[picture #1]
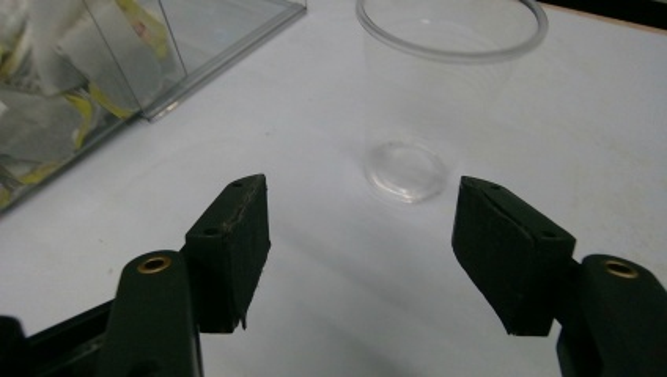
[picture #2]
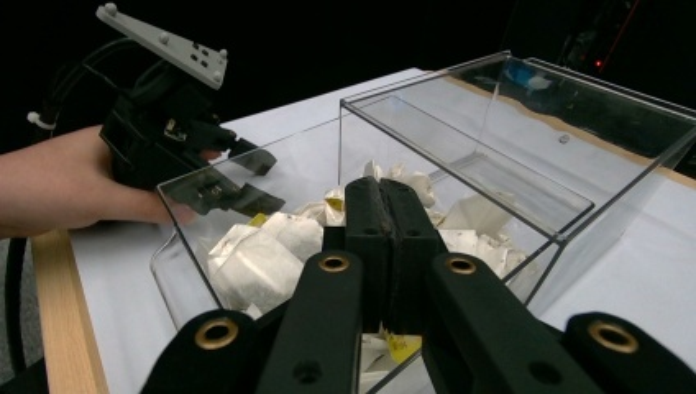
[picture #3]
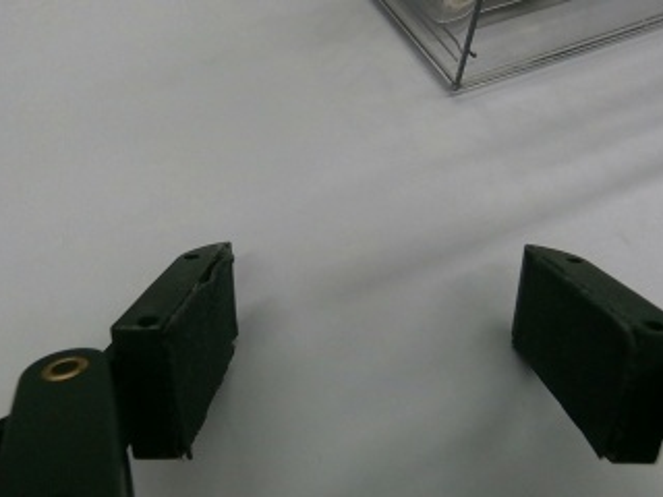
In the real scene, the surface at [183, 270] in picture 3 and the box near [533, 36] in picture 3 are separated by 6.0 inches, point to point.
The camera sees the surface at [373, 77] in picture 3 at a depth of 6.0 inches.
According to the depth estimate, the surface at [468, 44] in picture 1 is 5.8 inches from the camera.
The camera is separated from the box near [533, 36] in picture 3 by 6.4 inches.
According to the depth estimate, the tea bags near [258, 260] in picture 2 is 7.4 inches from the camera.
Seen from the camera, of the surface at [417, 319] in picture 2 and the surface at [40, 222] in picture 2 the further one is the surface at [40, 222] in picture 2.
